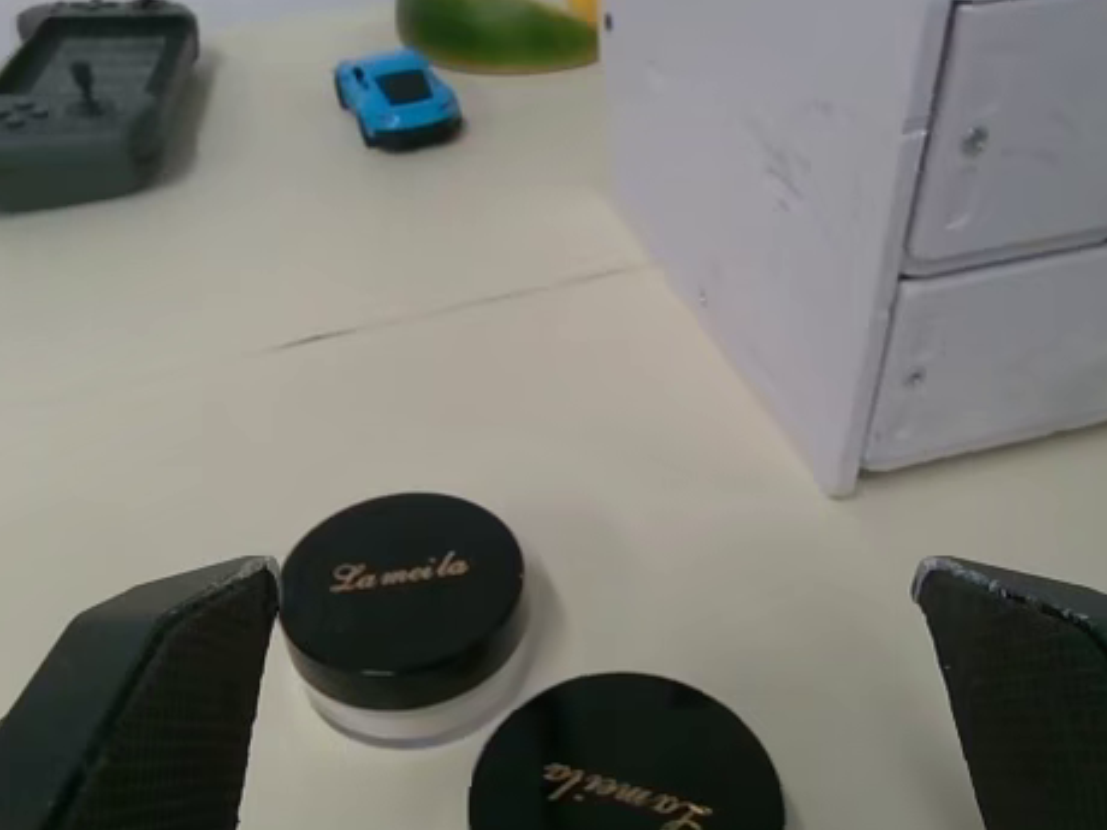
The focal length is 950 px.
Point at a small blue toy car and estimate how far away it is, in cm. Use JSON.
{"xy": [395, 95], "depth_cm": 42.4}
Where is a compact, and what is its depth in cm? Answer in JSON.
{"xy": [624, 799], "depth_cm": 15.9}
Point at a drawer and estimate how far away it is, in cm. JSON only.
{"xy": [1096, 119], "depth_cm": 18.2}
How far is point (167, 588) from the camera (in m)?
0.085
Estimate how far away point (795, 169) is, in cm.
22.1
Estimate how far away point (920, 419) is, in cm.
22.9
